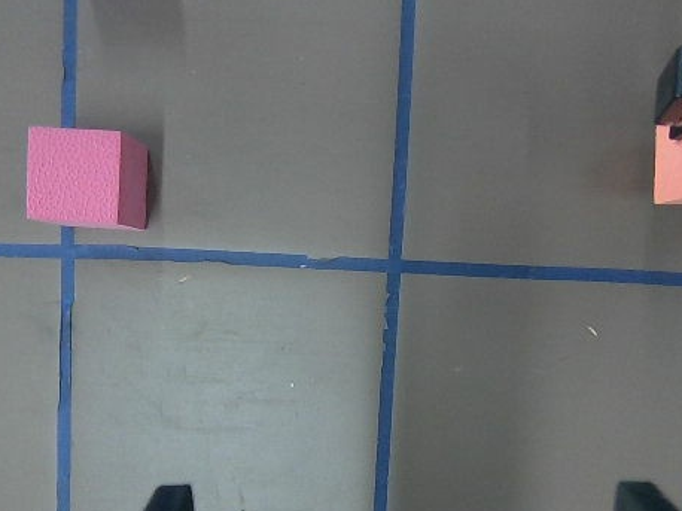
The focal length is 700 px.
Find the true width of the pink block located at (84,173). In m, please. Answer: approximately 0.08 m
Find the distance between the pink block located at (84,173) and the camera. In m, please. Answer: approximately 0.45 m
